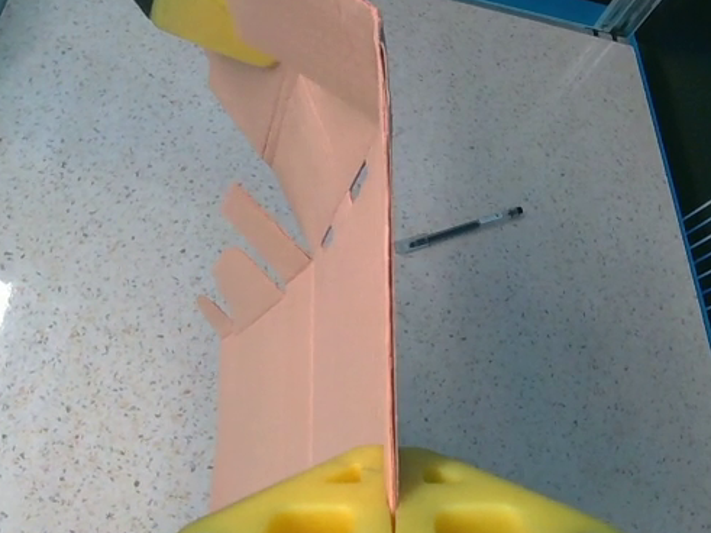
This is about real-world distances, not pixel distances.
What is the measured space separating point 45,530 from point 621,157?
639 millimetres

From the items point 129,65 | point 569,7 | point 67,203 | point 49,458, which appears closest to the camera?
point 49,458

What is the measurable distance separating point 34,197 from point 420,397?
1.134 feet

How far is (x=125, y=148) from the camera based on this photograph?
1.620ft

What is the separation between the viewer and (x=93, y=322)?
42.6 centimetres

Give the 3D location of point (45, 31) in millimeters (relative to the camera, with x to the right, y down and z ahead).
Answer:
(-282, -215, 527)

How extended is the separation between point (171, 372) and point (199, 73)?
29.0cm

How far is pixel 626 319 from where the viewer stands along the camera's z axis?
538 millimetres

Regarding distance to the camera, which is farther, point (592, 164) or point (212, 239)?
point (592, 164)

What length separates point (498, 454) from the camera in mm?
453

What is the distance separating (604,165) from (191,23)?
1.844 feet

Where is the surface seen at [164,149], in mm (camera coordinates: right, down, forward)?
(-166, -102, 502)

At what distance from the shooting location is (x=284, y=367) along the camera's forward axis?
23.6 cm

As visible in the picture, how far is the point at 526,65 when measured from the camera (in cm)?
66.1

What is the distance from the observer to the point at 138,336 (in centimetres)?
43.0

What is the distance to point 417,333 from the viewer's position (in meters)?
0.48

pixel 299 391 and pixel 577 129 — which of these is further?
pixel 577 129

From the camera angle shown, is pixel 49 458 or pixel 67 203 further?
pixel 67 203

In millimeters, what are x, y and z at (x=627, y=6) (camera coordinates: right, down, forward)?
(367, -350, 738)

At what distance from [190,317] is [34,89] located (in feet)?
0.82

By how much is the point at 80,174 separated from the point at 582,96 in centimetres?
54.5

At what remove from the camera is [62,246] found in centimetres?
44.5

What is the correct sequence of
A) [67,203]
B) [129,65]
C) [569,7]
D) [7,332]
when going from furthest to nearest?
1. [569,7]
2. [129,65]
3. [67,203]
4. [7,332]
